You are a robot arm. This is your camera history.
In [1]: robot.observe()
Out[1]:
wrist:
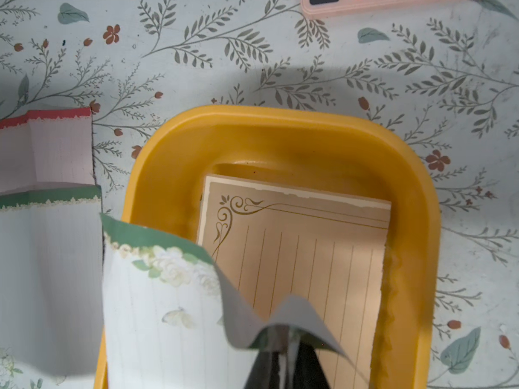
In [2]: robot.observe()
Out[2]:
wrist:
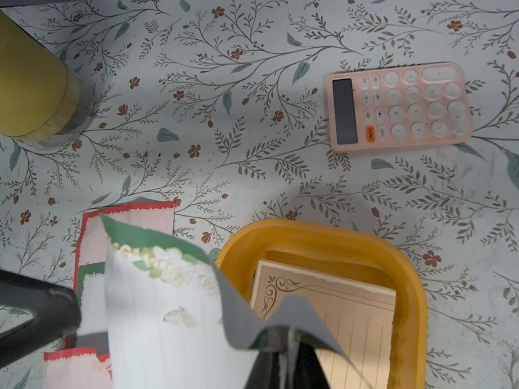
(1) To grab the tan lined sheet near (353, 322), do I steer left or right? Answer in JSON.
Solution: {"answer": "right"}
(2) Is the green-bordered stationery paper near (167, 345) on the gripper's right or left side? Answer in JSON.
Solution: {"answer": "left"}
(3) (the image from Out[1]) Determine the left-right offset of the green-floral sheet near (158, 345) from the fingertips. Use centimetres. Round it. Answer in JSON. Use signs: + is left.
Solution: {"left_cm": 5}
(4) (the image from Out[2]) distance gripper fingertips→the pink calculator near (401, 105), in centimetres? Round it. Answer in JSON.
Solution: {"answer_cm": 28}
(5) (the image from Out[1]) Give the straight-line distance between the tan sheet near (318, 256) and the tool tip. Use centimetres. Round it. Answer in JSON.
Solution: {"answer_cm": 10}
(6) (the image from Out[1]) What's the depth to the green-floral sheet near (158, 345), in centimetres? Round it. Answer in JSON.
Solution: {"answer_cm": 11}
